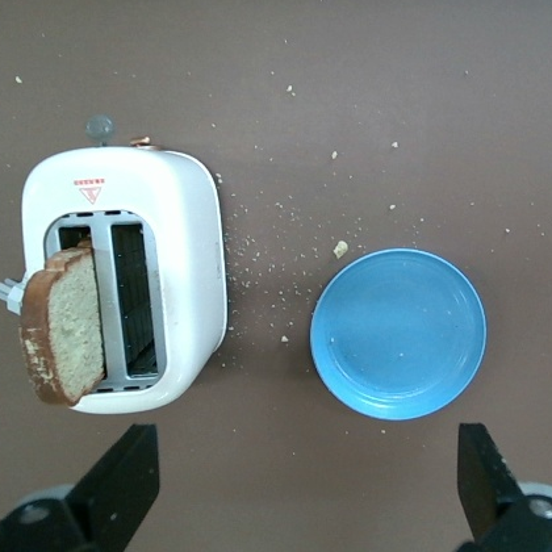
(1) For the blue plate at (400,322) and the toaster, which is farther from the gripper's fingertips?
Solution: The blue plate
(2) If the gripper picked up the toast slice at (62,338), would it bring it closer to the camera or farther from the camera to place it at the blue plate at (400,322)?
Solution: Farther
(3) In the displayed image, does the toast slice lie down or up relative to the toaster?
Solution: Down
